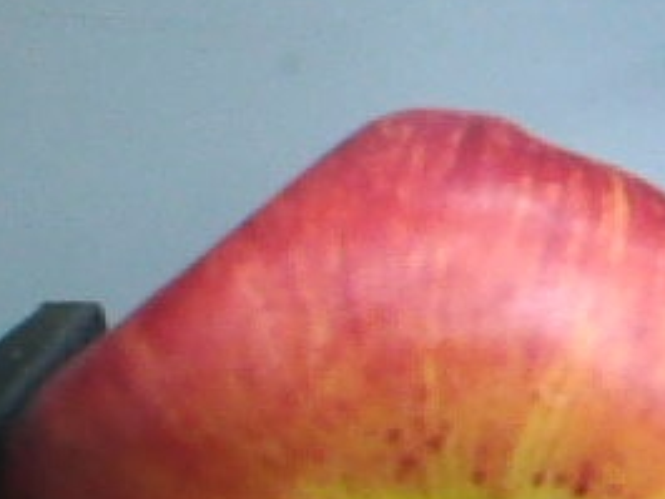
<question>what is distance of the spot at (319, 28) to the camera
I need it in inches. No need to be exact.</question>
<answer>52 in</answer>
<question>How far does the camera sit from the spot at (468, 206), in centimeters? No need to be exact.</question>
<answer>10 cm</answer>
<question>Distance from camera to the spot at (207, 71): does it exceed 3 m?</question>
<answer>Nope</answer>
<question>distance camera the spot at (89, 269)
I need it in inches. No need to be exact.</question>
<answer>48 in</answer>
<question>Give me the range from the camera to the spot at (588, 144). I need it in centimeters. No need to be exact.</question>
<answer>122 cm</answer>
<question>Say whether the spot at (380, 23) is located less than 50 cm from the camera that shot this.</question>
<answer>Nope</answer>
